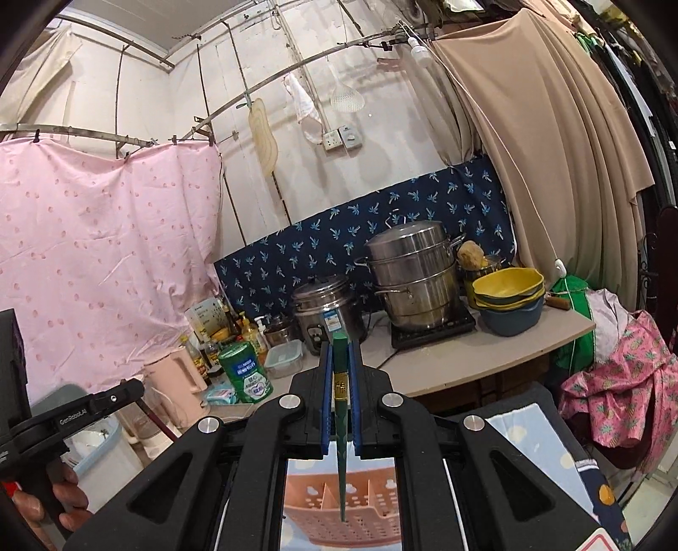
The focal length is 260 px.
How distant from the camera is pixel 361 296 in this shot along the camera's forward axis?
1195 millimetres

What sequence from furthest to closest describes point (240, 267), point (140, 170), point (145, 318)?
point (240, 267) → point (140, 170) → point (145, 318)

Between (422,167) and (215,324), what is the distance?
4.096 ft

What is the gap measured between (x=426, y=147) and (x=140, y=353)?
149.6cm

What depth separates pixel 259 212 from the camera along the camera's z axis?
128.2 cm

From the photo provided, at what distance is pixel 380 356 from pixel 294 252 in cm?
62.3

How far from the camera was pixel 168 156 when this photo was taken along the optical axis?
3.090 ft

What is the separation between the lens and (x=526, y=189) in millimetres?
791

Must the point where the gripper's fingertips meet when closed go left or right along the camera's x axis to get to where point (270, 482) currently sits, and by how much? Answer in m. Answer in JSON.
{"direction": "left", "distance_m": 0.017}

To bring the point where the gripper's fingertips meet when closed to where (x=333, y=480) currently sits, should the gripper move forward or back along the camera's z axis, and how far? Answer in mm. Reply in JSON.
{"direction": "forward", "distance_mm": 162}

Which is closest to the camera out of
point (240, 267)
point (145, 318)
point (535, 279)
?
point (535, 279)

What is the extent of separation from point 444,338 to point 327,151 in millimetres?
981

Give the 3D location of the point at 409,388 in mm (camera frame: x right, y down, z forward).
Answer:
(174, 263, 614)

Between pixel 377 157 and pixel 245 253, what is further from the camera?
pixel 245 253

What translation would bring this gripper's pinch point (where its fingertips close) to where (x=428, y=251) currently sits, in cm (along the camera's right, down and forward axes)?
(25.2, -13.3, 60.0)

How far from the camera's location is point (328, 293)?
3.054 ft

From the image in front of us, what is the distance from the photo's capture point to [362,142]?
3.675ft

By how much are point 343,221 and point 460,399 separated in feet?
2.73

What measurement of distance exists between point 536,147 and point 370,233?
82.0cm

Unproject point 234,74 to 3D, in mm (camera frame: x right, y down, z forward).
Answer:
(-641, -1271, 1104)

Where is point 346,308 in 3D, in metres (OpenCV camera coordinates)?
(0.020, 0.085, 0.948)

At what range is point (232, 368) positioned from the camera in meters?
0.74

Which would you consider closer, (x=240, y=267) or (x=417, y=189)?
(x=417, y=189)

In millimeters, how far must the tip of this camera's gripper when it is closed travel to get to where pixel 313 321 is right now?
812

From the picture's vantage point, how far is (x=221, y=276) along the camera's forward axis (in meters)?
1.30

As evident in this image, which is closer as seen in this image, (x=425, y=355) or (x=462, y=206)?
(x=425, y=355)

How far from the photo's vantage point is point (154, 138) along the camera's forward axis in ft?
3.30
